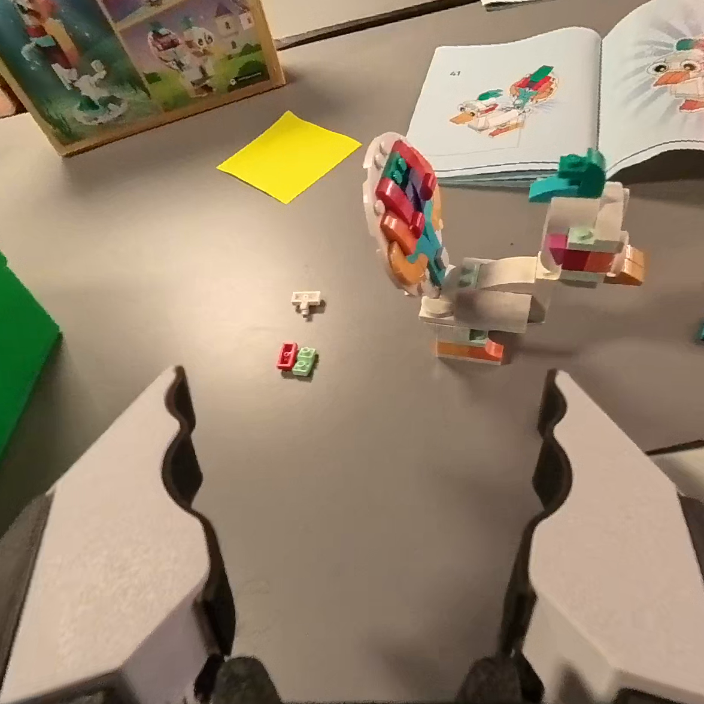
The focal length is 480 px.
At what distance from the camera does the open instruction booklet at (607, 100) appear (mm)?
342 millimeters

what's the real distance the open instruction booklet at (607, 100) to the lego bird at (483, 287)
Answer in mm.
221 millimeters

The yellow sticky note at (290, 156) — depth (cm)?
37.9 centimeters

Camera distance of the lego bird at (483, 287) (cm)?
21.5 centimeters

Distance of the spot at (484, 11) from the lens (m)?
0.461 meters

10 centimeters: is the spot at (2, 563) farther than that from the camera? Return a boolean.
false

